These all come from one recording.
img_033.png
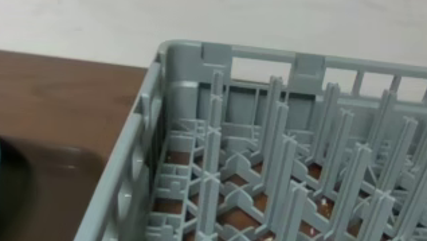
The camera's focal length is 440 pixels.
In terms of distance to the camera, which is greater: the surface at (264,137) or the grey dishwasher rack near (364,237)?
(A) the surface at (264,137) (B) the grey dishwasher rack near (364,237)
A
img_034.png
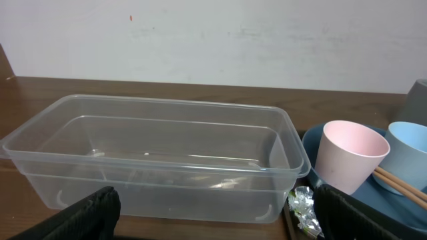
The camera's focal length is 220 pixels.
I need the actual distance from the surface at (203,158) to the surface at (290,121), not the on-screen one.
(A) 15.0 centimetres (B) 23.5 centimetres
A
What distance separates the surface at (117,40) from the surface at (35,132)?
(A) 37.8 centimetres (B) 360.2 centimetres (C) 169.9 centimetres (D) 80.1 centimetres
A
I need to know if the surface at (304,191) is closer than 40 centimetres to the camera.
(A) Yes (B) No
A
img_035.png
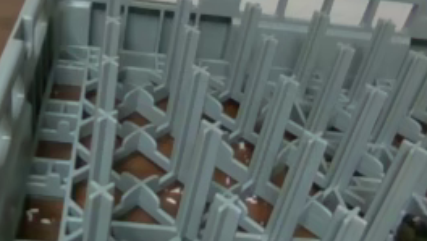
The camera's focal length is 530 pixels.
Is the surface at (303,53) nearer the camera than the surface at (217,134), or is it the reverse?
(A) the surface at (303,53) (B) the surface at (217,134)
B
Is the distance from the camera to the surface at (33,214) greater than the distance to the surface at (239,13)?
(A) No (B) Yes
A
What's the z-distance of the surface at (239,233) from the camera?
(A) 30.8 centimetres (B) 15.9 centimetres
A
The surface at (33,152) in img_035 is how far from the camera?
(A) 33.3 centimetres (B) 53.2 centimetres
A
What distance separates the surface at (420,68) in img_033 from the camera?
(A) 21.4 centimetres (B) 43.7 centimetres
B
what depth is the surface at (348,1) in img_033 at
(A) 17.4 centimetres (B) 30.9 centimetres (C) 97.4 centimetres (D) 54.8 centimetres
D
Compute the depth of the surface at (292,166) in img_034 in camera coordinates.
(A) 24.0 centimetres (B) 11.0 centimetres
A
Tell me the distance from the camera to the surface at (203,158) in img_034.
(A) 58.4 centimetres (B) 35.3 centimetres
B
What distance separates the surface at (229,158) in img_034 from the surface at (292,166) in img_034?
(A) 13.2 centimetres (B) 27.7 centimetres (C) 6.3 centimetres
A
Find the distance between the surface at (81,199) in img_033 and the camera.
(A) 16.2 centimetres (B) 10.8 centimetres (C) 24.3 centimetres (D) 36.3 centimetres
D
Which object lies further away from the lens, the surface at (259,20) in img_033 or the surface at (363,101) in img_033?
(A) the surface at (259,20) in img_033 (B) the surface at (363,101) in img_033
A
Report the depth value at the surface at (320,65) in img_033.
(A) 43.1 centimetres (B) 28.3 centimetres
A
